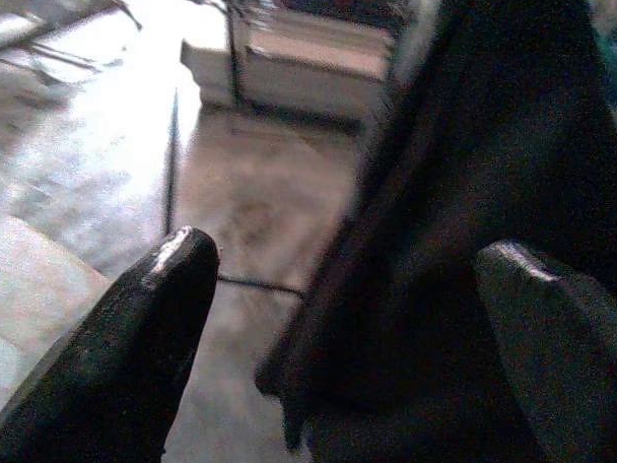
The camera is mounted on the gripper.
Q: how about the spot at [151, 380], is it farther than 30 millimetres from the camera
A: Yes.
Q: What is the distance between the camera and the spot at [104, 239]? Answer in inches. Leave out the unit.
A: 37.3
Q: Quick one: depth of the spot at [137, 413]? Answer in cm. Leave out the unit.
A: 6.5
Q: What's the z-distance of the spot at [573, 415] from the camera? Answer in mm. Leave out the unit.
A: 68
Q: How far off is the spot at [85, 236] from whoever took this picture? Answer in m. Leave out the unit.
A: 0.946
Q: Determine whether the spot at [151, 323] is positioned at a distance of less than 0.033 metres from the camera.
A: No.
